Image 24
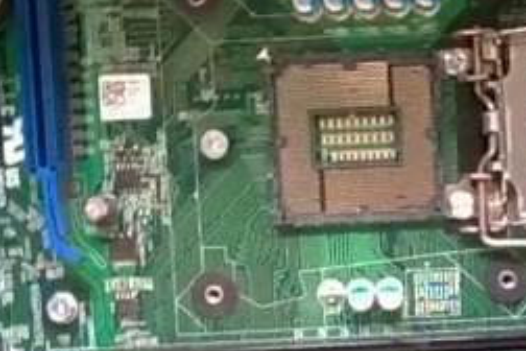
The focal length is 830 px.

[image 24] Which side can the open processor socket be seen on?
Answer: Right.
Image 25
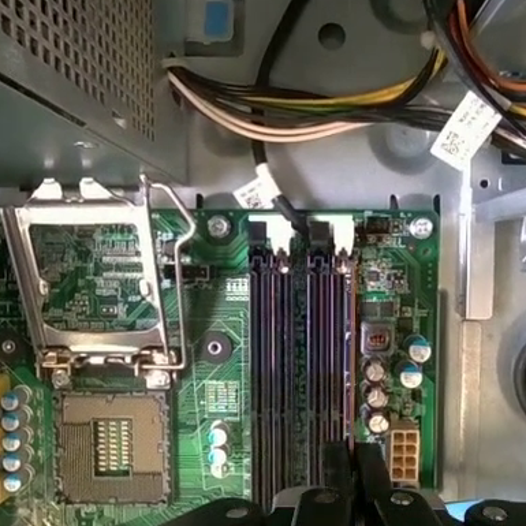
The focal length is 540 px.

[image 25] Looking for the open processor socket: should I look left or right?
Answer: Left.
